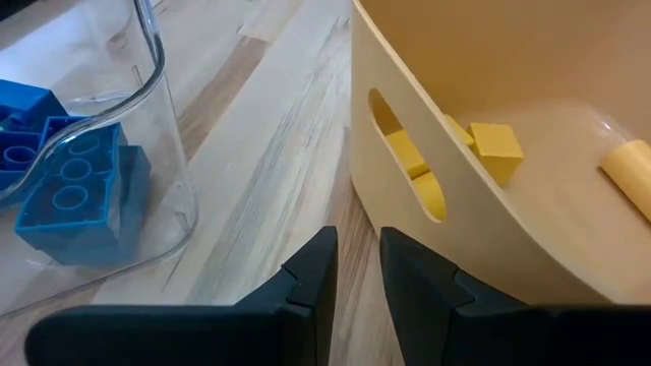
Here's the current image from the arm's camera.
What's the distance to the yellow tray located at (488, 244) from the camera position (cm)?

8.8 cm.

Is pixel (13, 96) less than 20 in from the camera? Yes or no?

Yes.

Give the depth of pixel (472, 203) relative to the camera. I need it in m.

0.090 m.

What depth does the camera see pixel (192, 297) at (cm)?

15.8 cm.

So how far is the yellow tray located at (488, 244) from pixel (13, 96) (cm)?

25.4 cm.

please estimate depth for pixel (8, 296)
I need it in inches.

5.9 in.

